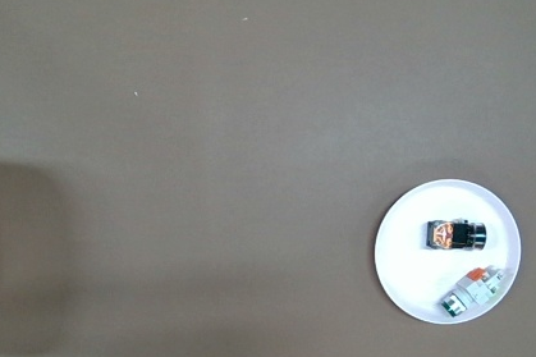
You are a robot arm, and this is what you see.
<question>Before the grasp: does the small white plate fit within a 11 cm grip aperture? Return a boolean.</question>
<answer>False</answer>
